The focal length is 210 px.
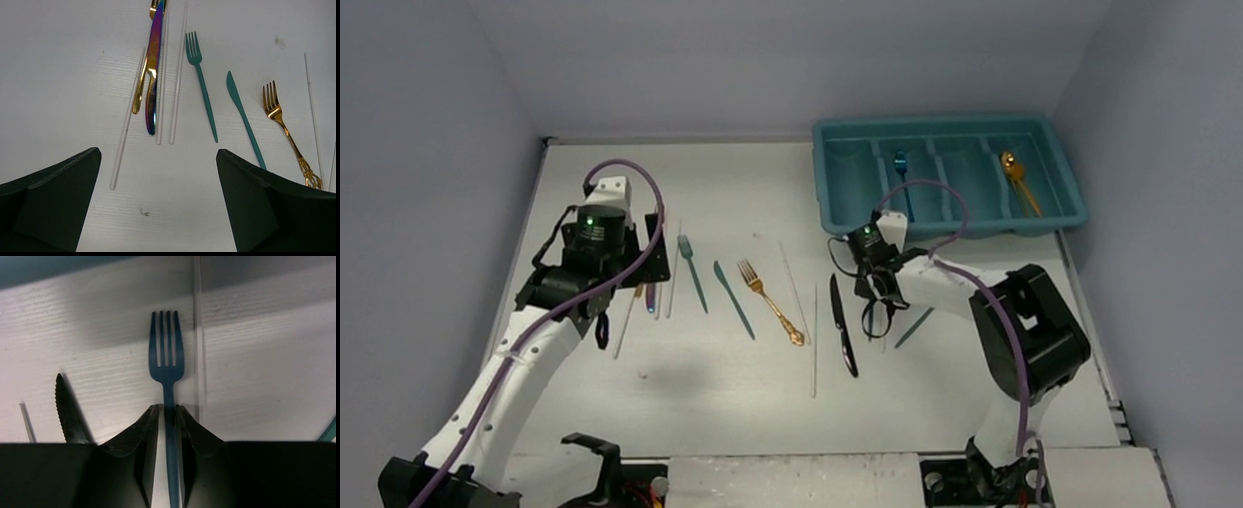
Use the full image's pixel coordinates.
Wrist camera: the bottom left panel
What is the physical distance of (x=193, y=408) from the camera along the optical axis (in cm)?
15.0

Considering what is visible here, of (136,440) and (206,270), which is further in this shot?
(206,270)

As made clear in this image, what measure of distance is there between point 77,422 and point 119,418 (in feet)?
0.103

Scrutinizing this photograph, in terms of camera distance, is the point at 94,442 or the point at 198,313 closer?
the point at 198,313

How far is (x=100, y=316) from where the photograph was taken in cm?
13.9

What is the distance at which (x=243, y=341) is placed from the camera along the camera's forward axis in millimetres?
140

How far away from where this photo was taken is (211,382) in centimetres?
14.6

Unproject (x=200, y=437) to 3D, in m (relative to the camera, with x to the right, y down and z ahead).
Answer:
(0.015, 0.023, 0.087)

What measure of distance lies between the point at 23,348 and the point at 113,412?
78mm

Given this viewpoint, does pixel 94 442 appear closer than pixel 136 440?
No

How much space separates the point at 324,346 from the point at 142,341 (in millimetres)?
124

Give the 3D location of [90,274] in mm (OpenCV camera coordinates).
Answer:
(-49, -69, 133)

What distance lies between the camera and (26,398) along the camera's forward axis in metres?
0.152

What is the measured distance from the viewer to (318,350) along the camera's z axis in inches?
5.49

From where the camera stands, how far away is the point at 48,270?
134mm

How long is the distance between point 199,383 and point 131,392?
0.049m

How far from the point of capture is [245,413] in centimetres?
15.0
